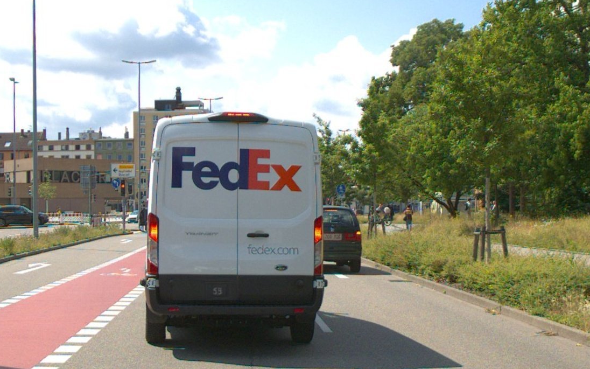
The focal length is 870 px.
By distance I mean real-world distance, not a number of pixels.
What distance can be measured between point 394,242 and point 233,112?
1572 cm

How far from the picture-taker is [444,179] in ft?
141

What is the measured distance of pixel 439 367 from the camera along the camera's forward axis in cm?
872

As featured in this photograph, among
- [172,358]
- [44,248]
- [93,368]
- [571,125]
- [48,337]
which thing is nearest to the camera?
[93,368]

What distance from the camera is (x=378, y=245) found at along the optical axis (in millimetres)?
26776

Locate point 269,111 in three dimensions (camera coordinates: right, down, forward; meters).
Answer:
(-0.27, -0.75, 9.41)

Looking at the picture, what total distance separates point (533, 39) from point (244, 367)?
1575 inches

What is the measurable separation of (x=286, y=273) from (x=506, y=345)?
2.97 m

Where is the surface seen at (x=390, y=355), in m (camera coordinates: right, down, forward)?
(1.05, 1.80, 9.60)

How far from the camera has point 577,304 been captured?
11.9 meters

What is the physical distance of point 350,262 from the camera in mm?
24023

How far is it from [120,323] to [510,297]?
641 centimetres

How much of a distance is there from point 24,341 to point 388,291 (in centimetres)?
906

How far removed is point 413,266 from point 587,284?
1082cm

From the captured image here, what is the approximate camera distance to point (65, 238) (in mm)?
36620

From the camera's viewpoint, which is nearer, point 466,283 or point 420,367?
point 420,367

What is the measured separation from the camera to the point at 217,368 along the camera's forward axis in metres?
8.56

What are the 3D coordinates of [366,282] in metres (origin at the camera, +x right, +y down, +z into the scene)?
(1.61, 2.12, 19.77)

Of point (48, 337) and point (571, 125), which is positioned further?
point (571, 125)

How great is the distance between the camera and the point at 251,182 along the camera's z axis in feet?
30.3

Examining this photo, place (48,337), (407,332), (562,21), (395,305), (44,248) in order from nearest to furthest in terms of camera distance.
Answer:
(48,337) < (407,332) < (395,305) < (44,248) < (562,21)

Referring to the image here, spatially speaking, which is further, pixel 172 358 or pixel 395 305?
pixel 395 305

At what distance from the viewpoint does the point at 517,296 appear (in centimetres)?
1415
